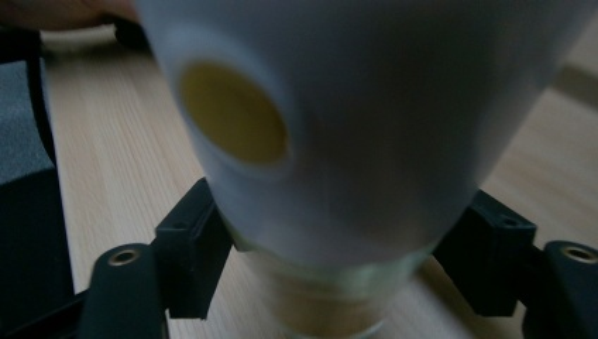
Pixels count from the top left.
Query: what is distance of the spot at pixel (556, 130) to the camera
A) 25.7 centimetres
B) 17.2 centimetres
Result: B) 17.2 centimetres
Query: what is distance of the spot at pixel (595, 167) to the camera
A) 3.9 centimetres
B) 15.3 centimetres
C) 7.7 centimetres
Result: B) 15.3 centimetres
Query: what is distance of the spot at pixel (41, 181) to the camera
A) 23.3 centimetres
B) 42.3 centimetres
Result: A) 23.3 centimetres
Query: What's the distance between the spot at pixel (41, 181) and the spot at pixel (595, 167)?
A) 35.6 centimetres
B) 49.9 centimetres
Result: A) 35.6 centimetres
